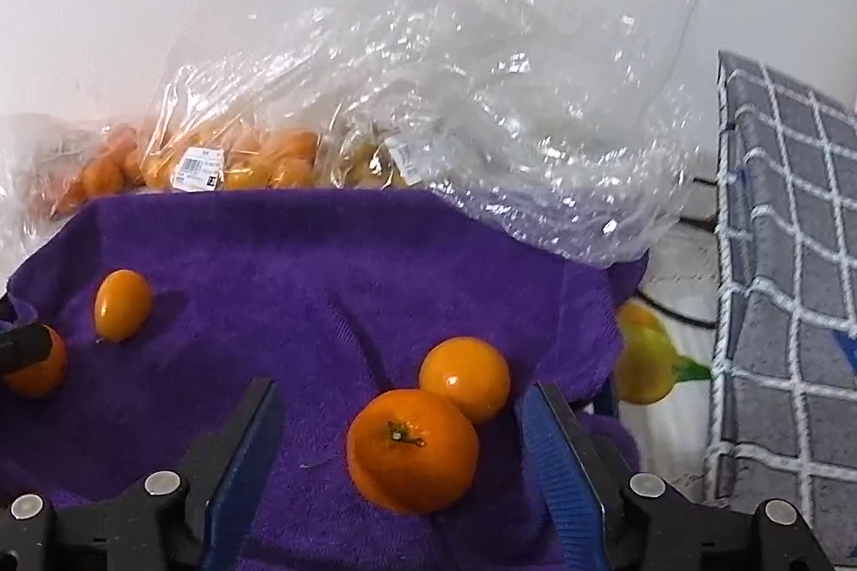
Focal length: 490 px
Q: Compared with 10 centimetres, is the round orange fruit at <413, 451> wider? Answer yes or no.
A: no
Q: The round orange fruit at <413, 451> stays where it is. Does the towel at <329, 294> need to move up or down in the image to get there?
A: down
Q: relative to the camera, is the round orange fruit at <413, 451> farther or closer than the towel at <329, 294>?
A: closer
